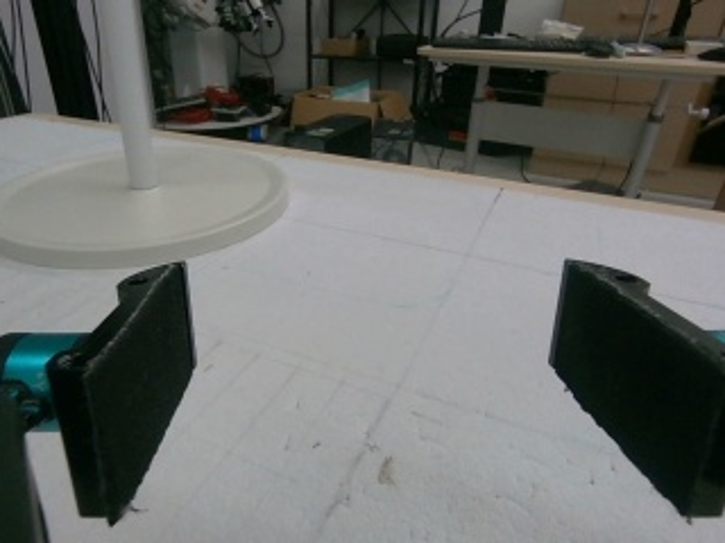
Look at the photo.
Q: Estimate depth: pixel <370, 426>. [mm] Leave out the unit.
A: 175
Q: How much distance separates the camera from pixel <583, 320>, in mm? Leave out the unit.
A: 100
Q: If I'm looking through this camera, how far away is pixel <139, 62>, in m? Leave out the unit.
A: 0.310
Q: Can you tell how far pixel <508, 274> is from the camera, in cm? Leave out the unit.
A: 27.6
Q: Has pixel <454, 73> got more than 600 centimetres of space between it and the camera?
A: no
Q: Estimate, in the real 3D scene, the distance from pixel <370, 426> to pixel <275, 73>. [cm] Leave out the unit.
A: 356.2
